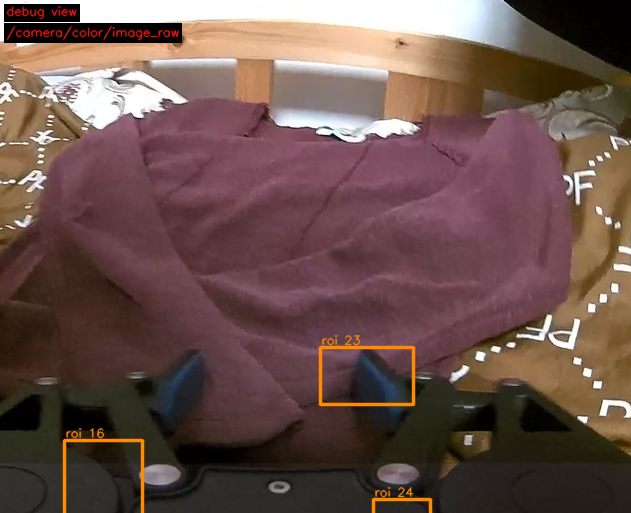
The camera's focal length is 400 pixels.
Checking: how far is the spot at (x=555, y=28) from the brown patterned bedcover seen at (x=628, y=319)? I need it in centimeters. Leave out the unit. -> 21.3
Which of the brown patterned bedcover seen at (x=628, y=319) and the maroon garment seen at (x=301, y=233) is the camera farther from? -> maroon garment
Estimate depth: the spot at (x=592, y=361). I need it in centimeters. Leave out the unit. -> 16.1
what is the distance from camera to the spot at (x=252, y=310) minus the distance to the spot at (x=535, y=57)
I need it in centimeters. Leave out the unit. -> -16.9
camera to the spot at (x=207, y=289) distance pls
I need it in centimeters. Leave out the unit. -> 23.8
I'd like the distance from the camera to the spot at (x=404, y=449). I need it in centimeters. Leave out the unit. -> 6.4
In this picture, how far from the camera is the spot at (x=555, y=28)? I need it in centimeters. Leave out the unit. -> 23.0
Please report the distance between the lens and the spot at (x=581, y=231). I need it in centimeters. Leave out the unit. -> 20.8
